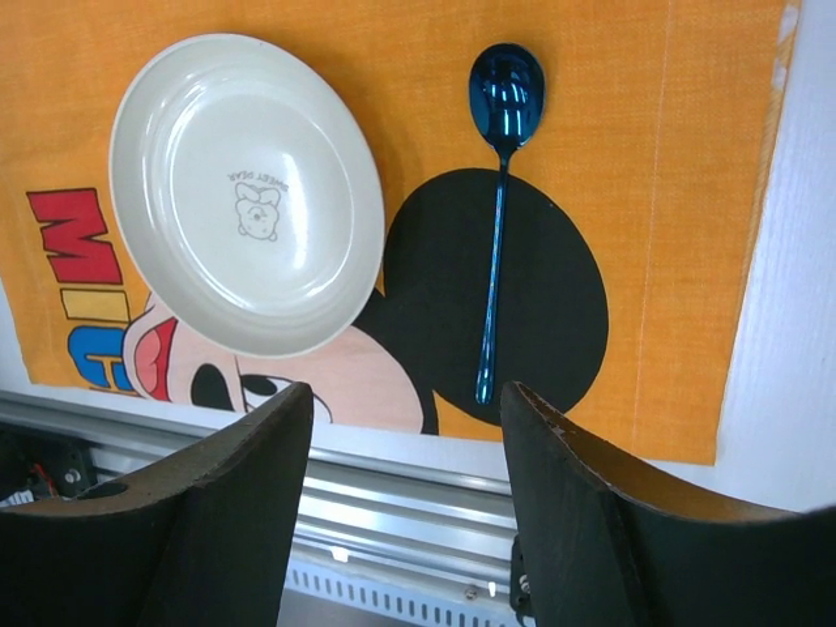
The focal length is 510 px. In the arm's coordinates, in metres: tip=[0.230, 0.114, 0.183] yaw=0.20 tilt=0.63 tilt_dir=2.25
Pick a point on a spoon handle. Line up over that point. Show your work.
Spoon handle: pixel (489, 336)
Going straight down, the gripper lands at: (499, 268)
Gap right in the picture ≈ -0.005 m
Gap up in the picture ≈ -0.043 m
Picture right, in the arm's axes = (cos(yaw), sin(yaw)) = (cos(0.20), sin(0.20)) = (0.980, 0.199)
Picture up, in the arm's axes = (-sin(yaw), cos(yaw)) = (-0.199, 0.980)
Move = gap right × picture right + gap up × picture up = -0.005 × (0.980, 0.199) + (-0.043) × (-0.199, 0.980) = (0.004, -0.043) m
Target = tip + move = (0.230, 0.114) + (0.004, -0.043) = (0.234, 0.071) m
Distance to move = √(0.004² + (-0.043)²) = 0.043 m
Lined up already (within 0.02 m)? 0.043 ≥ 0.02, so no
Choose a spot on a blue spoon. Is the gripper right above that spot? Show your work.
Blue spoon: pixel (506, 75)
Going straight down, the gripper lands at: (499, 268)
Gap right in the picture ≈ 0.002 m
Gap up in the picture ≈ 0.100 m
Picture right, in the arm's axes = (cos(yaw), sin(yaw)) = (cos(0.20), sin(0.20)) = (0.980, 0.199)
Picture up, in the arm's axes = (-sin(yaw), cos(yaw)) = (-0.199, 0.980)
Move = gap right × picture right + gap up × picture up = 0.002 × (0.980, 0.199) + 0.100 × (-0.199, 0.980) = (-0.018, 0.098) m
Target = tip + move = (0.230, 0.114) + (-0.018, 0.098) = (0.212, 0.212) m
Distance to move = √((-0.018)² + 0.098²) = 0.100 m
Lined up (within 0.02 m)? 0.100 ≥ 0.02, so no
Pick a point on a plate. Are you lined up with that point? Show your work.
Plate: pixel (248, 196)
Going straight down, the gripper lands at: (499, 268)
Gap right in the picture ≈ -0.167 m
Gap up in the picture ≈ 0.035 m
Picture right, in the arm's axes = (cos(yaw), sin(yaw)) = (cos(0.20), sin(0.20)) = (0.980, 0.199)
Picture up, in the arm's axes = (-sin(yaw), cos(yaw)) = (-0.199, 0.980)
Move = gap right × picture right + gap up × picture up = -0.167 × (0.980, 0.199) + 0.035 × (-0.199, 0.980) = (-0.171, 0.001) m
Target = tip + move = (0.230, 0.114) + (-0.171, 0.001) = (0.059, 0.115) m
Distance to move = √((-0.171)² + 0.001²) = 0.171 m
Lined up (within 0.02 m)? 0.171 ≥ 0.02, so no
